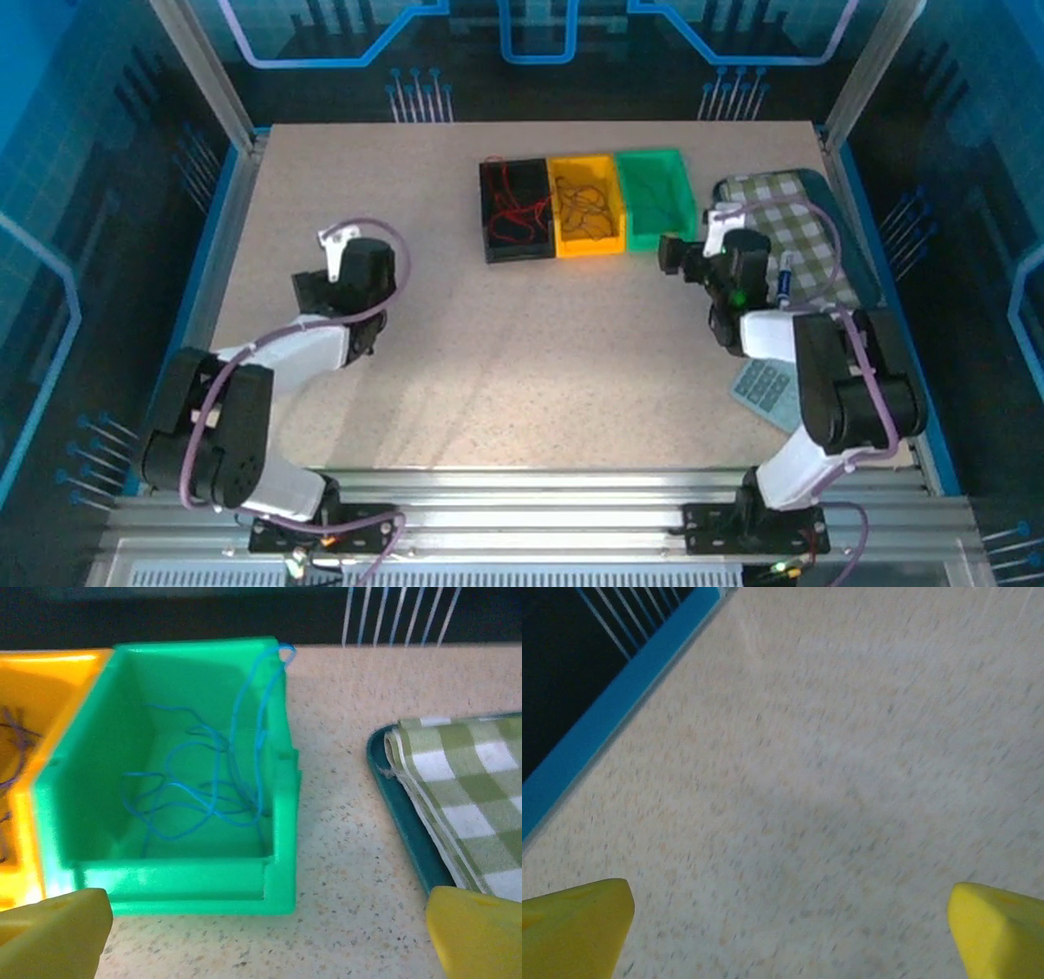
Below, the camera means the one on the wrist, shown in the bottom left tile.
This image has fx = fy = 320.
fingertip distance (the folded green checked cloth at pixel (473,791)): 7.7 in
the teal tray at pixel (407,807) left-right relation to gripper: right
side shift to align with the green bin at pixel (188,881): left by 1.5 in
